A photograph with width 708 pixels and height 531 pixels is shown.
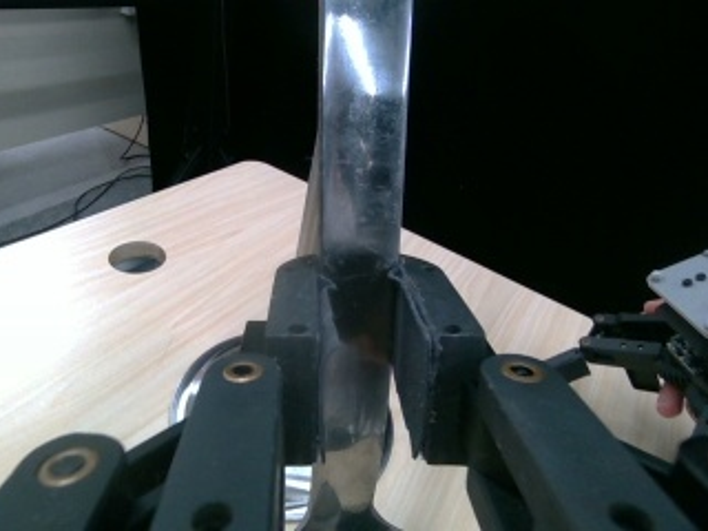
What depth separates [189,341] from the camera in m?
0.348

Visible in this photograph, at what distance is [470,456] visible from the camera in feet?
0.261

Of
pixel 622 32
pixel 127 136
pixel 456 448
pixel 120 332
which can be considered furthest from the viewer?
pixel 127 136

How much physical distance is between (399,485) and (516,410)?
259mm

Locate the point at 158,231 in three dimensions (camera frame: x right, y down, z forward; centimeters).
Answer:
(-19.0, -3.3, 44.9)

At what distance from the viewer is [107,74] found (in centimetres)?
147.9

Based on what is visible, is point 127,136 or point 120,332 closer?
point 120,332

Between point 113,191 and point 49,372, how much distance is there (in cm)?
158.7

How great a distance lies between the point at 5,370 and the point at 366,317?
0.305 metres

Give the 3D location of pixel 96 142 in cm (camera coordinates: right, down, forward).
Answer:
(-111.6, -53.2, 196.7)

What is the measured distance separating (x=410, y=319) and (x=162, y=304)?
1.077 ft

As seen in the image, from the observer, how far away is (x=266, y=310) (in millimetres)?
393

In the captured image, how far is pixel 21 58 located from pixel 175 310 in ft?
4.254

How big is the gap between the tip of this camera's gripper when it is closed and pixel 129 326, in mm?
290

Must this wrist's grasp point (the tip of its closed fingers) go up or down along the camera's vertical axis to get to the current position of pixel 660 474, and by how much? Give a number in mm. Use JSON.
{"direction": "down", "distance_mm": 20}

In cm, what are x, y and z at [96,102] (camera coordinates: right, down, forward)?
(-84.5, -53.4, 148.8)

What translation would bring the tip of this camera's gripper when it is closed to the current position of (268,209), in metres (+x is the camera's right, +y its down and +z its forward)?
(-0.095, -0.069, 0.414)

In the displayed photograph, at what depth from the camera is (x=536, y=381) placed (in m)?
0.071

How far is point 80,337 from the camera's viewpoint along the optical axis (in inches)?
12.84

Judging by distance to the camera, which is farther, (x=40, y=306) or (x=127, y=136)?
(x=127, y=136)

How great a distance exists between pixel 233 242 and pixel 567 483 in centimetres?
43.6

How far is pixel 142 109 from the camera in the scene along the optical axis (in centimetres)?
167.3

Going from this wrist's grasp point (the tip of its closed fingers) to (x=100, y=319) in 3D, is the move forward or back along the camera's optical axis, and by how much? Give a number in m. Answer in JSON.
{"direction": "forward", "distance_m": 0.231}

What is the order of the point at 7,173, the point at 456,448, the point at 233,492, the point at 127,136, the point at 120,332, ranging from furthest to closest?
1. the point at 127,136
2. the point at 7,173
3. the point at 120,332
4. the point at 456,448
5. the point at 233,492

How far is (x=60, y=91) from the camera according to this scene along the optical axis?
1366 millimetres

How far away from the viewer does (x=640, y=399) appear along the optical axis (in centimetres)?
40.7

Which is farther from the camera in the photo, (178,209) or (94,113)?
(94,113)
